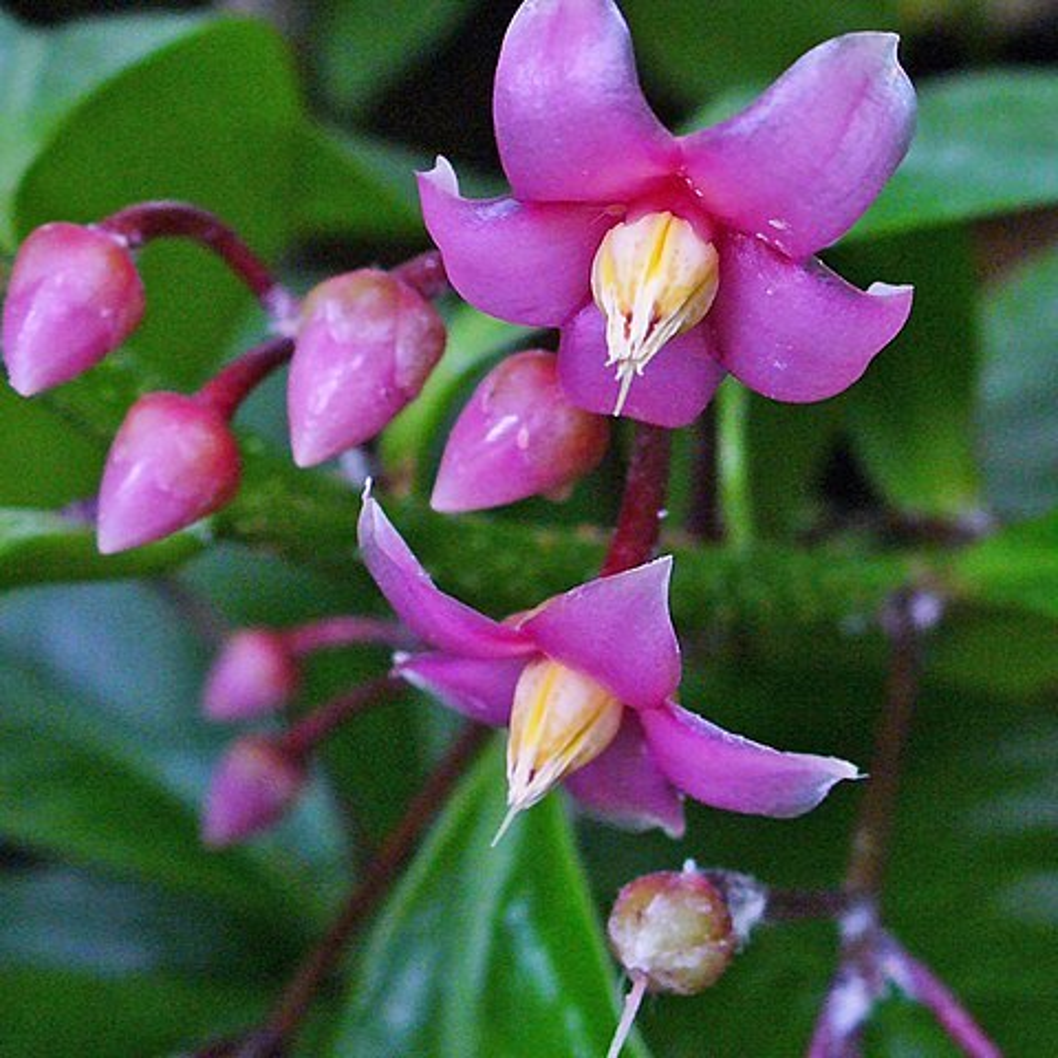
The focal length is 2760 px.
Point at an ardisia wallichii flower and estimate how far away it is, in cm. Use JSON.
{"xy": [589, 695], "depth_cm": 9.0}
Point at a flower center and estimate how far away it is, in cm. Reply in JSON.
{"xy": [651, 289], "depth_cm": 8.5}
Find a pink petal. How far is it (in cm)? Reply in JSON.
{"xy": [810, 146], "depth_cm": 8.2}
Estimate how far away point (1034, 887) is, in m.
0.13
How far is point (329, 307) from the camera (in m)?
0.09
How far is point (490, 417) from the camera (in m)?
0.10
